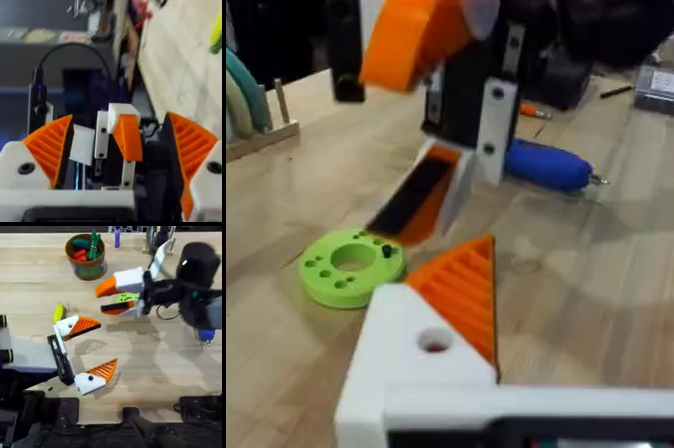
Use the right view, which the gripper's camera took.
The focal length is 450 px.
- est. distance the blue screwdriver at 542,164 to the holder at 252,142 (cm): 35.4
- the flat green disc at 350,265 depth (from camera) (cm): 41.9
- viewer distance to the point at 564,315 (cm): 38.0
- the holder at 252,142 camera distance (cm): 58.1
